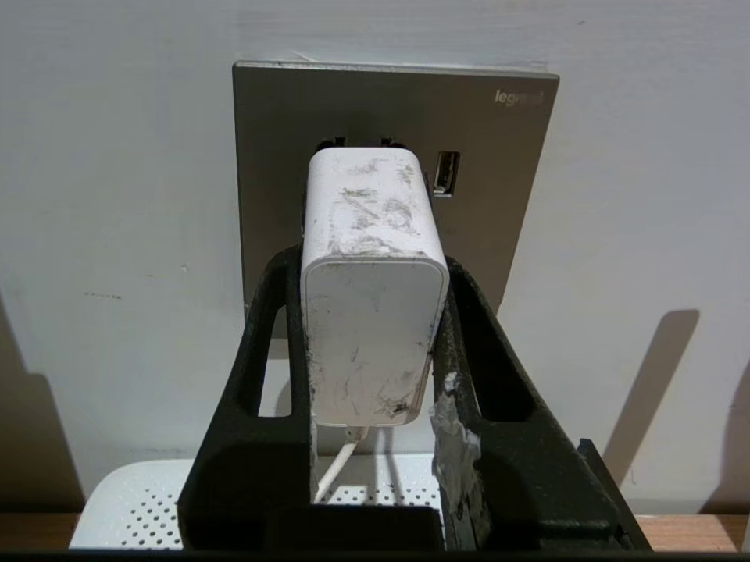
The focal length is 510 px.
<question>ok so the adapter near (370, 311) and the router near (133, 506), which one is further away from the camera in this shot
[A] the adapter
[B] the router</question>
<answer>B</answer>
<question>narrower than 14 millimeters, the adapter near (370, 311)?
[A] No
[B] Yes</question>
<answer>A</answer>
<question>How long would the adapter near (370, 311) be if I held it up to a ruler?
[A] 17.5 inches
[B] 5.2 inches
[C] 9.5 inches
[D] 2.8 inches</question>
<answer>D</answer>
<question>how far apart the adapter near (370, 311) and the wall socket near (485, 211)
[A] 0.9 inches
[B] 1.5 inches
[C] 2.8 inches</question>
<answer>C</answer>
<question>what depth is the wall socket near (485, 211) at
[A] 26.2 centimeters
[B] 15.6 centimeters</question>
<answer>B</answer>
